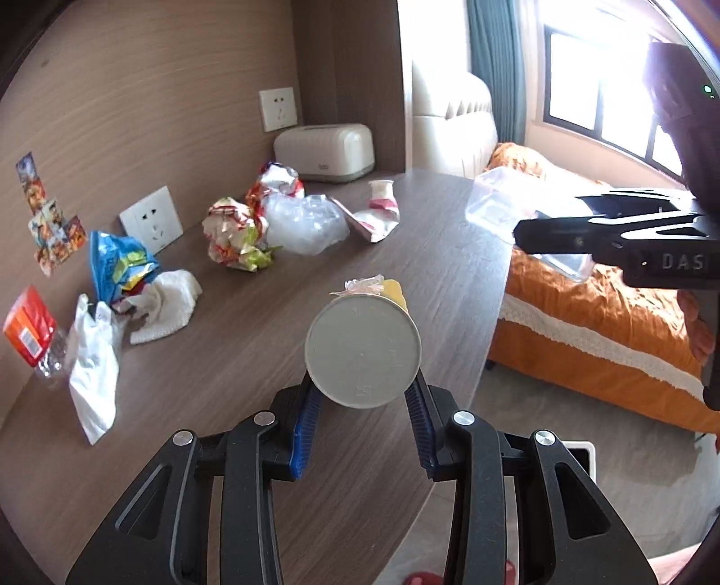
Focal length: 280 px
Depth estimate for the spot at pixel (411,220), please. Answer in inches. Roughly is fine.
13
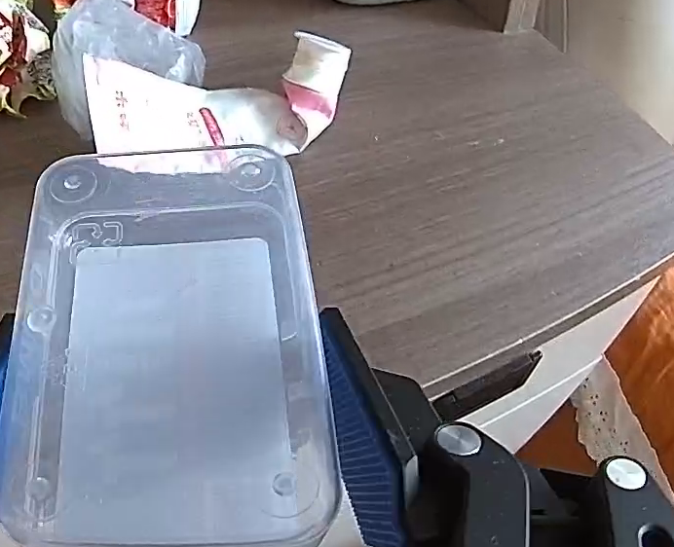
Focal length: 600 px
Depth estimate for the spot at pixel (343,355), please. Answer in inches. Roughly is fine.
4
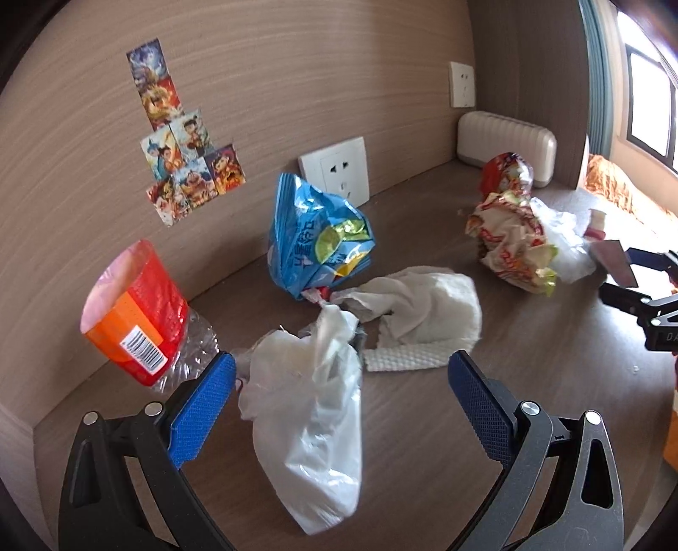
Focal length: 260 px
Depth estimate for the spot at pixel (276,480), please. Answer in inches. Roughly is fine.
4
